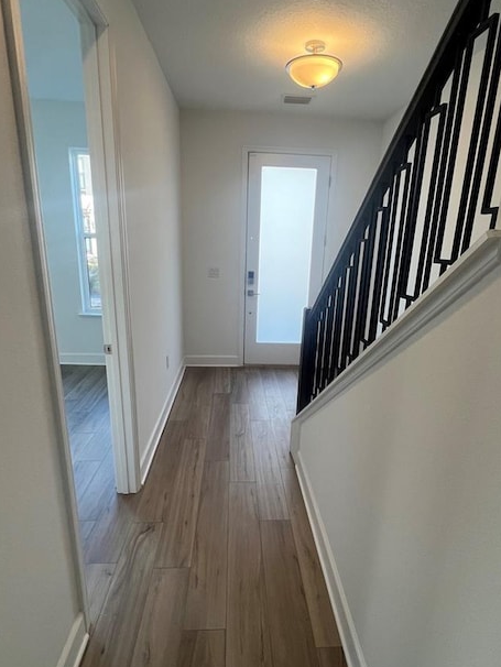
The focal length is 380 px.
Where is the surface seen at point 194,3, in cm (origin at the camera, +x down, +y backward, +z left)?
(-173, -203, 29)

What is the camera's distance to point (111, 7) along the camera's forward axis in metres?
1.70

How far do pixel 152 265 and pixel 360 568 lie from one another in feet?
7.04

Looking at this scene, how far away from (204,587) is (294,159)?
12.1 feet

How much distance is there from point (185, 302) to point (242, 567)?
2.94 m

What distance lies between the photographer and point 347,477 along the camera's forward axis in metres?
1.48

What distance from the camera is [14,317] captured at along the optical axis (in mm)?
947

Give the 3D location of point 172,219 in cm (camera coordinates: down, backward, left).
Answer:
(-102, -342, 70)

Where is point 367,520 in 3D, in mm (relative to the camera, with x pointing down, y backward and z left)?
(639, -1265, -401)

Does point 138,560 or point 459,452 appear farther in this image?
point 138,560

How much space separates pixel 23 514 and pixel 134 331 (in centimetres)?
127

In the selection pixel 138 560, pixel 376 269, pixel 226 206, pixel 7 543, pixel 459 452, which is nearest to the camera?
pixel 459 452

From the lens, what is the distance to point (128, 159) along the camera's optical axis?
6.66ft

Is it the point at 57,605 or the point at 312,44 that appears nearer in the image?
the point at 57,605

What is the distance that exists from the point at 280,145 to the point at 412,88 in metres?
1.28

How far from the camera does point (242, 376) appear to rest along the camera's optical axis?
4.10 meters

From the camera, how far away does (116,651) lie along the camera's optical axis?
4.47 ft

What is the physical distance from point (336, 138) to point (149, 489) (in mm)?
3603

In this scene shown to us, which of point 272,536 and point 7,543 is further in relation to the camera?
point 272,536

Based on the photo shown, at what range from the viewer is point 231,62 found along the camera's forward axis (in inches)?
106

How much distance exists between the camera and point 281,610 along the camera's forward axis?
4.98 ft

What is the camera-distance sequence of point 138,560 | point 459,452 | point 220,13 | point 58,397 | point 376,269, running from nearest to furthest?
point 459,452, point 58,397, point 376,269, point 138,560, point 220,13

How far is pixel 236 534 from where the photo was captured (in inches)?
75.6
